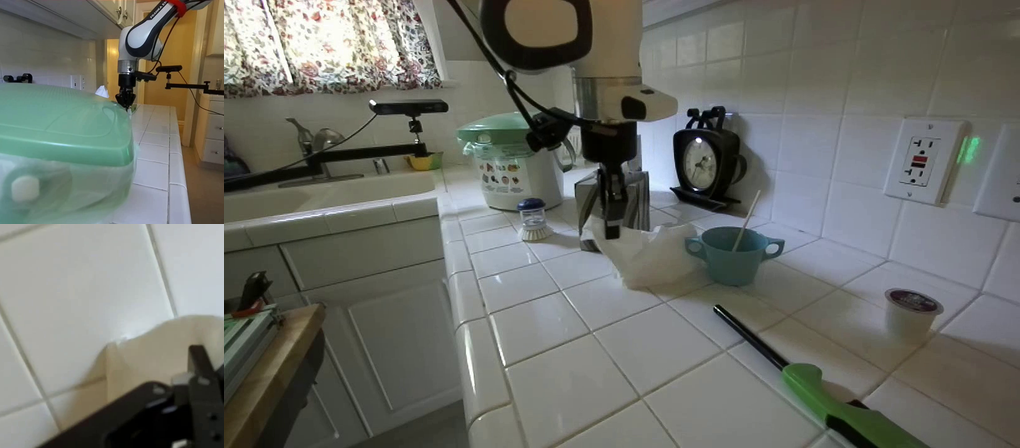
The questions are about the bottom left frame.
<question>Which is at less depth: the point at (x=215, y=371) or the point at (x=115, y=369)?</question>
<answer>the point at (x=215, y=371)</answer>
<question>Which is at less depth: the point at (x=12, y=405) or the point at (x=203, y=420)?</question>
<answer>the point at (x=203, y=420)</answer>
<question>Which is at less depth: the point at (x=184, y=315) or the point at (x=112, y=419)?</question>
<answer>the point at (x=112, y=419)</answer>
